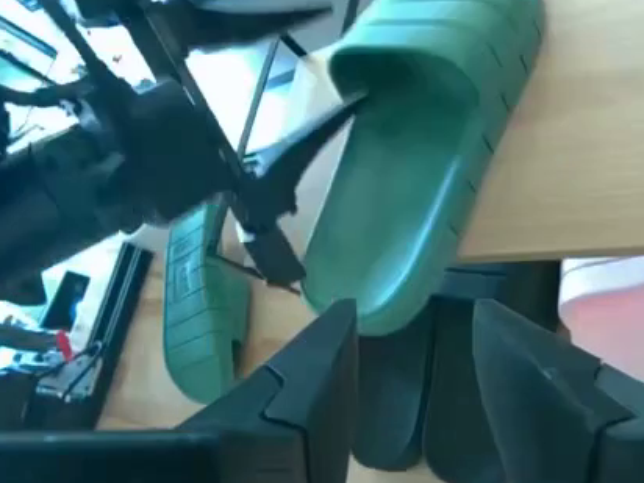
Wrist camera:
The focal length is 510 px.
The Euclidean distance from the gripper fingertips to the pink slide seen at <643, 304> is 0.256 meters.
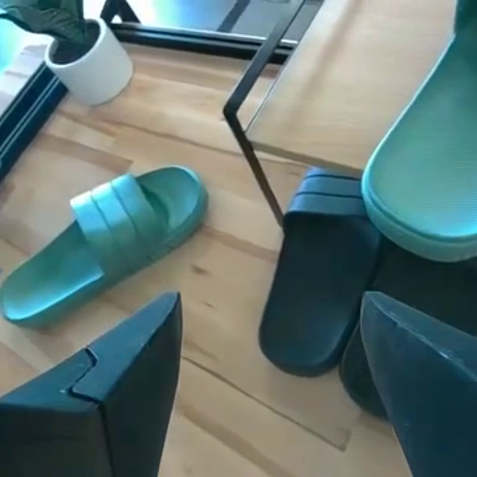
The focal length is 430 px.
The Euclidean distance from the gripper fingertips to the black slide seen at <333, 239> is 0.278 meters.
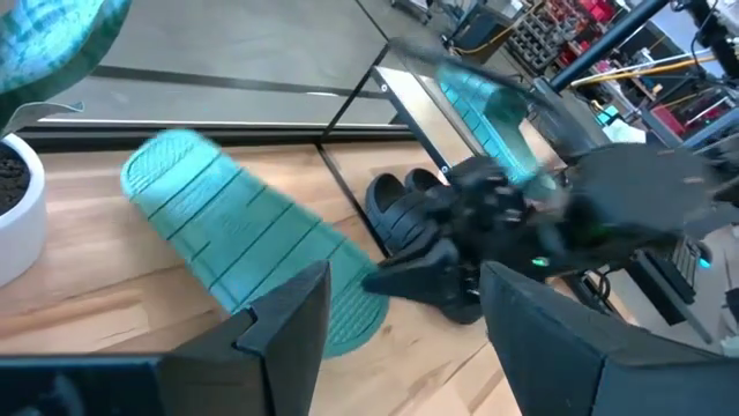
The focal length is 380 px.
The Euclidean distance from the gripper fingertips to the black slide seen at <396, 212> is 0.394 meters.
